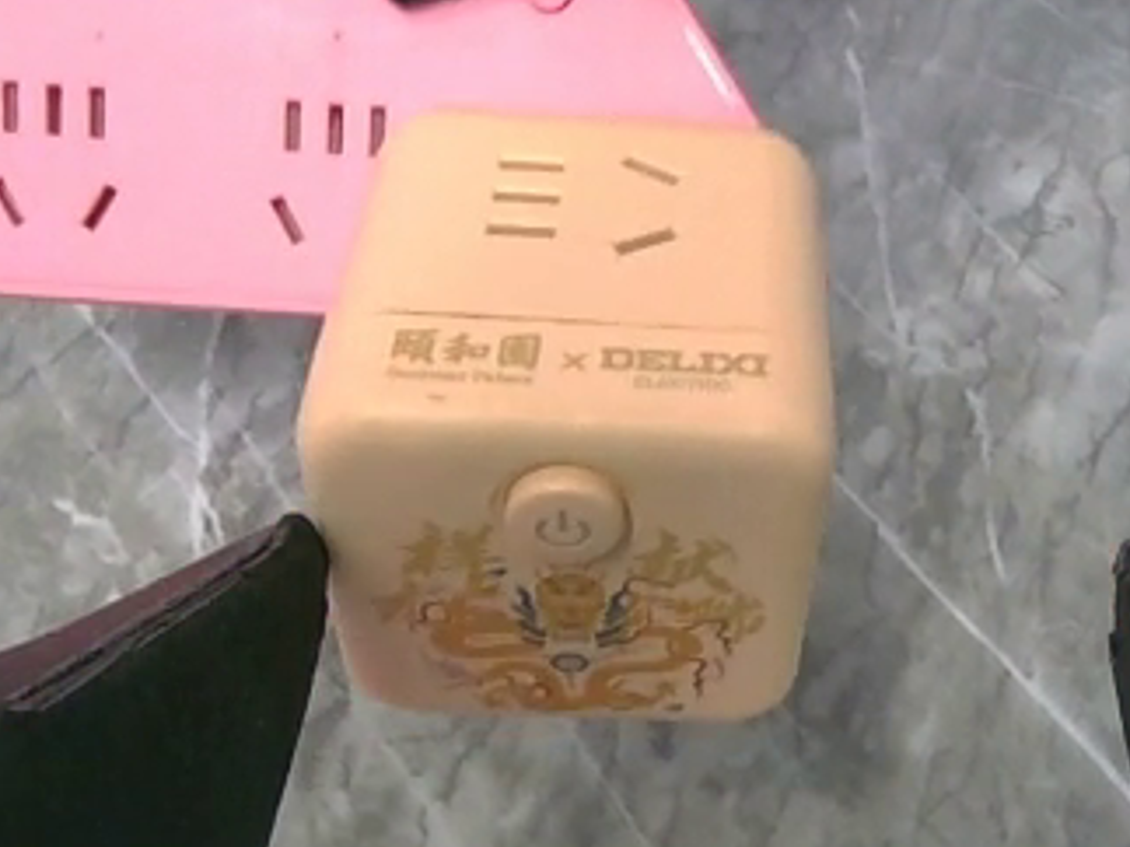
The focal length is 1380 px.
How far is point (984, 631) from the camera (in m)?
0.27
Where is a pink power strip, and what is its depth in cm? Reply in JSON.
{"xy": [138, 113], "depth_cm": 20.3}
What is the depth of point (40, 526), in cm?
26.3
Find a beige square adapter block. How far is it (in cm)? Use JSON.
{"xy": [568, 421], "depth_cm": 13.7}
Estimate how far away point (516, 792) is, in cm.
24.7
